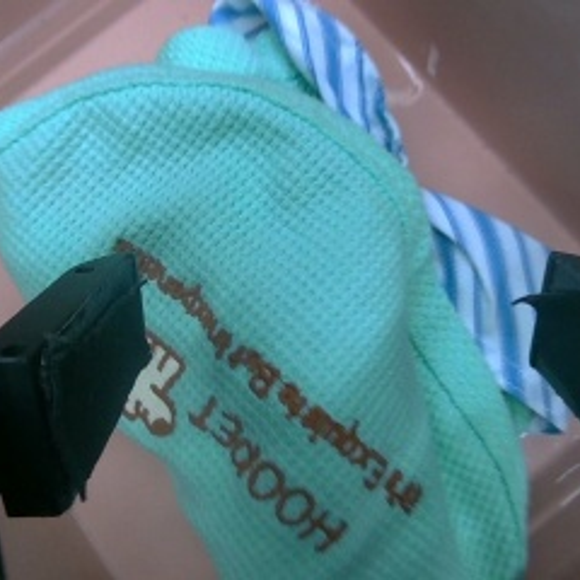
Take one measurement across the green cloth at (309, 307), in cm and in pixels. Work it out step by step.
Physical size ≈ 9.2 cm
Endpoints: (129, 433), (428, 225)
Size in pixels = √((428 - 129)² + (433 - 225)²) = 364 px
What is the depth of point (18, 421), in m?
0.07
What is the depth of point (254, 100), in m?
0.12
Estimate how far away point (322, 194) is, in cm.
12.1
